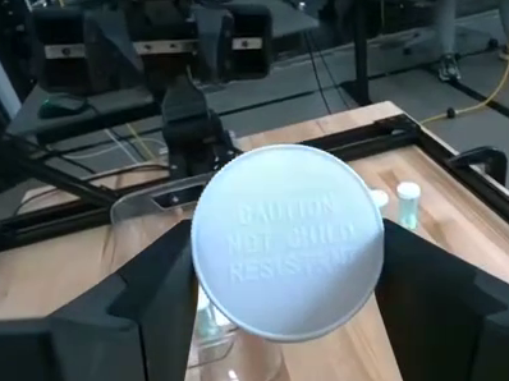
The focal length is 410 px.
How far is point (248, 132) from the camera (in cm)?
259.9
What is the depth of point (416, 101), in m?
2.640
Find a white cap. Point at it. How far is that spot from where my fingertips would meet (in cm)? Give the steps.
Where the fingertips would meet: at (290, 236), depth: about 10.9 cm
White cap: at (288, 224), depth: about 9.3 cm
Ahead = object depth - fingertip depth = 9.3 - 10.9 = -1.6 cm
Right of the fingertips: about -0.2 cm
Down from the fingertips: about -0.5 cm
Distance = sqrt(ahead^2 + right^2 + down^2) = sqrt((-1.6)^2 + (-0.2)^2 + (-0.5)^2) = 1.7 cm
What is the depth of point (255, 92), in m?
3.143
